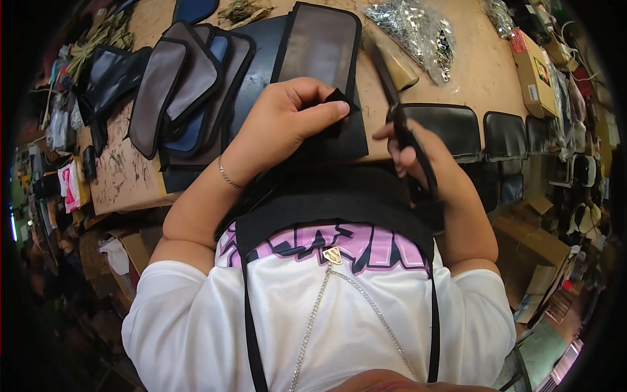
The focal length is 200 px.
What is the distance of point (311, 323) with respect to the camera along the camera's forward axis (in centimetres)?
15.0

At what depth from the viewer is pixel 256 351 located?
11.8cm

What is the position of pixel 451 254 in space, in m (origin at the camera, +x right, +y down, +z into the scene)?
(0.222, 0.103, 0.271)

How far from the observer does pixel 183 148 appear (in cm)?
28.5

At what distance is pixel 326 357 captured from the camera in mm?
125

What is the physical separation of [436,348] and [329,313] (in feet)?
0.372

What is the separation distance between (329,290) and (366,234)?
2.66 inches

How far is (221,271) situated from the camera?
0.160m

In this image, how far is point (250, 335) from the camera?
0.127 meters

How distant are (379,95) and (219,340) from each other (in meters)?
0.408

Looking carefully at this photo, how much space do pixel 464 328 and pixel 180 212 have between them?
0.357 metres

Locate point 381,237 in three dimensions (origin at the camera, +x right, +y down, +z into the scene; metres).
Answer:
(0.064, 0.045, 0.196)

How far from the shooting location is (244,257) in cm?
18.3

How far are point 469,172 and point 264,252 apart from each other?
0.736 metres

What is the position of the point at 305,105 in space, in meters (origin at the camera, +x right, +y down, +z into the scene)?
(-0.014, -0.090, 0.191)

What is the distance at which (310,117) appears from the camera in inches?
6.65

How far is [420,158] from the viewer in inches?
7.26

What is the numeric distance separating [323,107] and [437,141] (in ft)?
0.465
